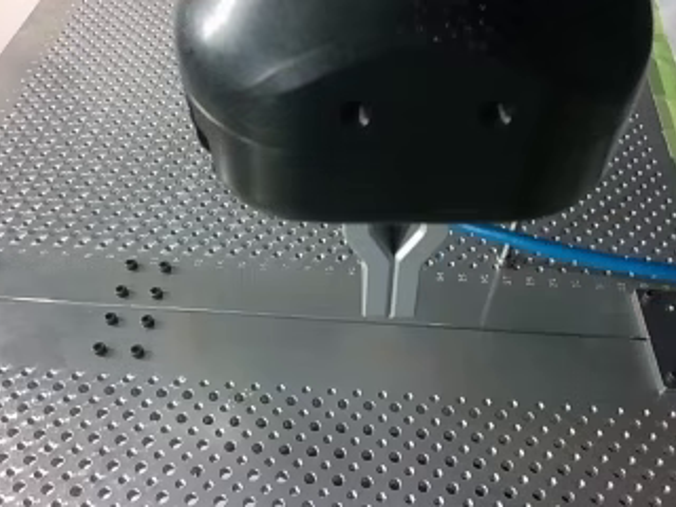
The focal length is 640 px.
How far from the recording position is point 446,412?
48.8 centimetres

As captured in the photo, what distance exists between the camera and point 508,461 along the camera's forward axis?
0.46 metres

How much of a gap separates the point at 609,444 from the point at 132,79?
0.64 metres

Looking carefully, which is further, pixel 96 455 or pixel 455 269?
pixel 455 269

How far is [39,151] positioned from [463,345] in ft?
1.59

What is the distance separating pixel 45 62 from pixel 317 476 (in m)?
0.62

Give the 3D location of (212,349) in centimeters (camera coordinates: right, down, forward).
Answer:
(-10.2, 7.8, 52.0)

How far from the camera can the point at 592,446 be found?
0.47 m

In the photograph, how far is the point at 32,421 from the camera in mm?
478

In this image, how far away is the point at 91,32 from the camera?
0.84 m

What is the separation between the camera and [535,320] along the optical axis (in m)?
0.55

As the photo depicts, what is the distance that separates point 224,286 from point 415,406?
7.77 inches

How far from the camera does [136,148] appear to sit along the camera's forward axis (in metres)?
0.69

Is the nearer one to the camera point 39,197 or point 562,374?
point 562,374

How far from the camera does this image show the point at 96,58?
2.631ft

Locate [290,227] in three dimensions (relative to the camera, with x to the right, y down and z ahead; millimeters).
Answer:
(-45, -25, 615)

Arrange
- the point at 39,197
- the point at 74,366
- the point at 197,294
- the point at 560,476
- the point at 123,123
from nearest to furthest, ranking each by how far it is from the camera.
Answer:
the point at 560,476, the point at 74,366, the point at 197,294, the point at 39,197, the point at 123,123

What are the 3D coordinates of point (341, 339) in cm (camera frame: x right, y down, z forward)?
(0.3, 7.1, 52.9)

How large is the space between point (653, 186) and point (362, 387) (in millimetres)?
384

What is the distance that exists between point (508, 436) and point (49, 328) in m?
0.38

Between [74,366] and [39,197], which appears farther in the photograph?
[39,197]

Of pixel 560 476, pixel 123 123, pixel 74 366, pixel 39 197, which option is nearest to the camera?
pixel 560 476

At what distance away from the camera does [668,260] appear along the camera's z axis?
0.59 metres
